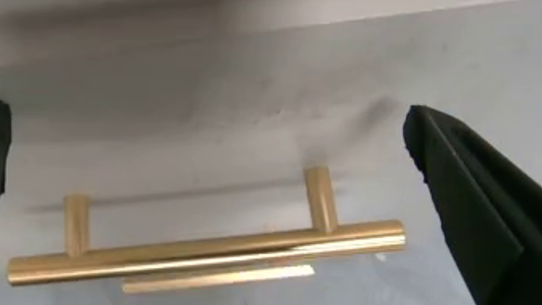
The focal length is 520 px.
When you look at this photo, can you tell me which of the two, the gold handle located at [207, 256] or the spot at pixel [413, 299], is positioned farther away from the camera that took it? the spot at pixel [413, 299]
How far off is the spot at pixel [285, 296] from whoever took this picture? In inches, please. 25.8 in
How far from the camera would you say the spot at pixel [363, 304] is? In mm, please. 660 mm
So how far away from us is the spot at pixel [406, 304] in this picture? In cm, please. 66.3 cm
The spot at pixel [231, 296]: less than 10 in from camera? no
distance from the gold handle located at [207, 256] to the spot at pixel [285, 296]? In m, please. 0.454 m
